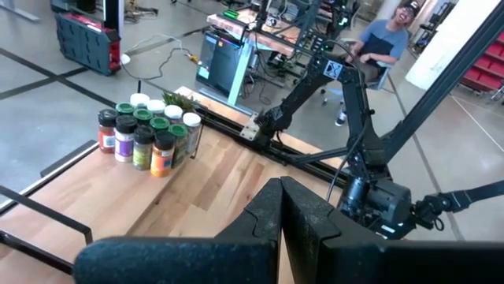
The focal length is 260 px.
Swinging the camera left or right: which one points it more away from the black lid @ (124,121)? Right.
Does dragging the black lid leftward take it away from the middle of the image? Yes.
